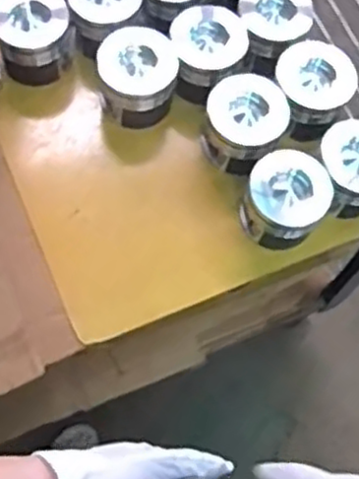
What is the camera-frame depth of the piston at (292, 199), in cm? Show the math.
Edge pixels: (285, 148), (285, 249)
Actual size parallel to the image plane ≈ 14.3 cm
Size in pixels = 249 − 148 = 101 px
Focal length ≈ 710 px
Depth = focal length × actual size / size in pixels = 710 × 14.3 / 101 = 100.5 cm
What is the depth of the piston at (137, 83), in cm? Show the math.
Edge pixels: (137, 26), (137, 128)
Actual size parallel to the image plane ≈ 15.8 cm
Size in pixels = 128 − 26 = 102 px
Depth = focal length × actual size / size in pixels = 710 × 15.8 / 102 = 110.0 cm
